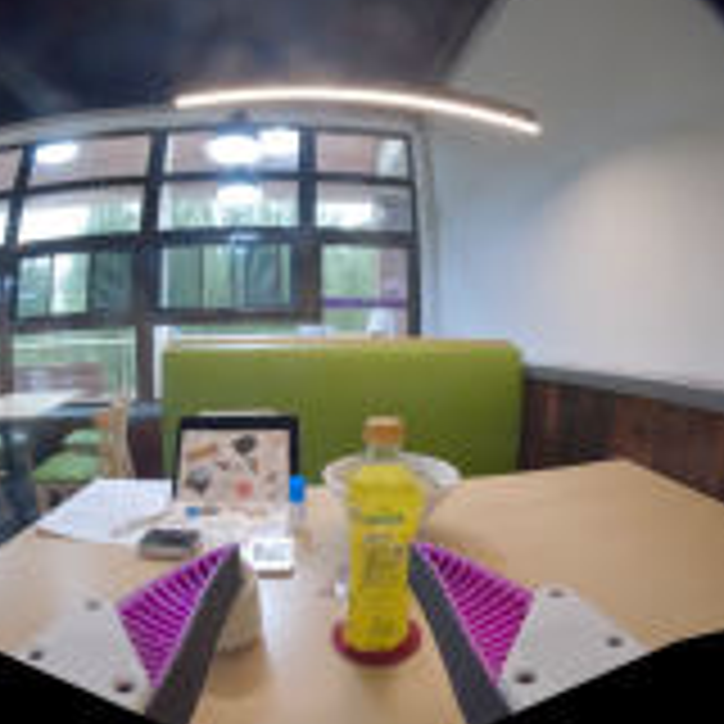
Along the viewing direction, how far away is the spot at 481,436?
a: 56.7 inches
b: 290.6 inches
c: 168.5 inches
d: 97.7 inches
-> a: 56.7 inches
How far into the scene is the spot at 658,300, counting from the camera?
a: 30.2 inches
b: 20.9 inches
-> a: 30.2 inches
How much is the distance from the spot at 509,355 to the spot at 481,436?
a: 36.6 inches
b: 12.9 inches
c: 21.8 inches
d: 61.5 inches
-> b: 12.9 inches
